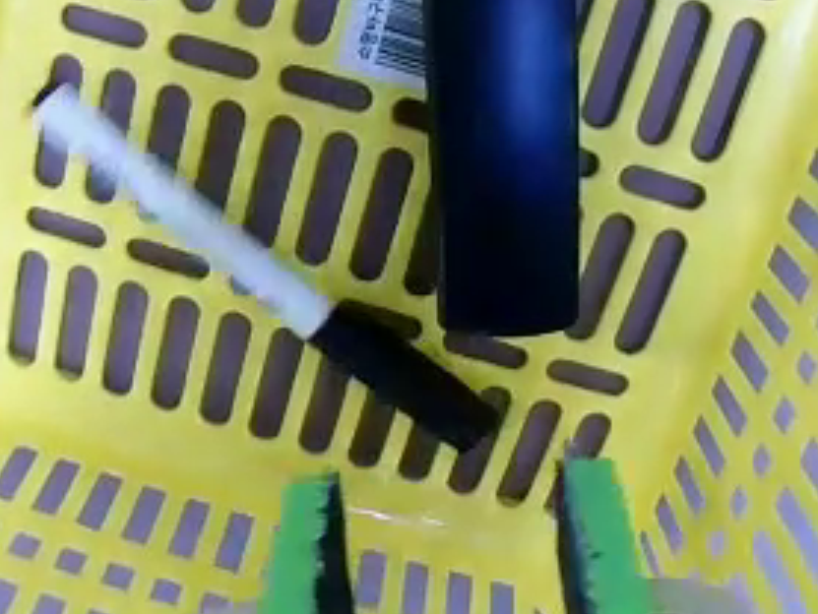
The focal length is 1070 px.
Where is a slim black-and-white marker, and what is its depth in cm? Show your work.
Location: (346, 335)
Opposite edges: (38, 102), (482, 435)
Span in the image = √((482 − 38)² + (435 − 102)²) = 555 px
Physical span ≈ 13.6 cm
Depth = focal length × physical span / span in the image = 1070 × 13.6 / 555 = 26.2 cm
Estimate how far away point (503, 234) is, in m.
0.198
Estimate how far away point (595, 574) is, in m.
0.119
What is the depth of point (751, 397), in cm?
22.9
